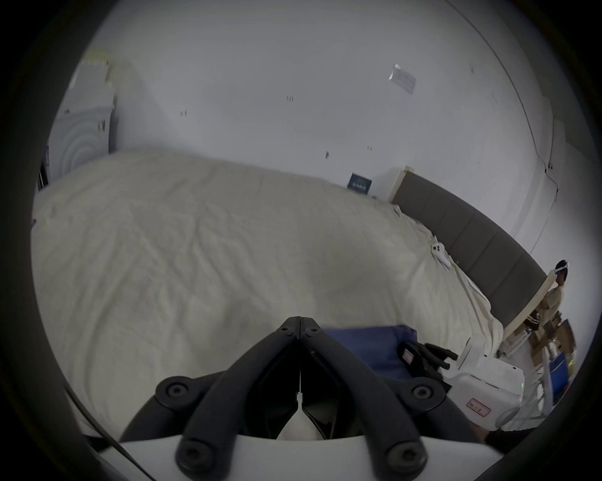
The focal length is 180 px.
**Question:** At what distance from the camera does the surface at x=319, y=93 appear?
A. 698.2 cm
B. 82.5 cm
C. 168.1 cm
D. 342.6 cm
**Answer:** B

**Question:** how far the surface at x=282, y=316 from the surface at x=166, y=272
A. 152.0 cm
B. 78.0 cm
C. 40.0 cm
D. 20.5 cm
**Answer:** D

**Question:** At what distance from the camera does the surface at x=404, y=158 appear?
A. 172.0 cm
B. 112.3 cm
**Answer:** B

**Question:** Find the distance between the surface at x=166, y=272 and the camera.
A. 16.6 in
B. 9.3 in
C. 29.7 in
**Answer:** B

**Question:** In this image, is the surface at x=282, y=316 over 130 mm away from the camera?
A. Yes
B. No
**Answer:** A

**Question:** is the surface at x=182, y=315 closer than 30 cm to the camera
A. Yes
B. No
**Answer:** A

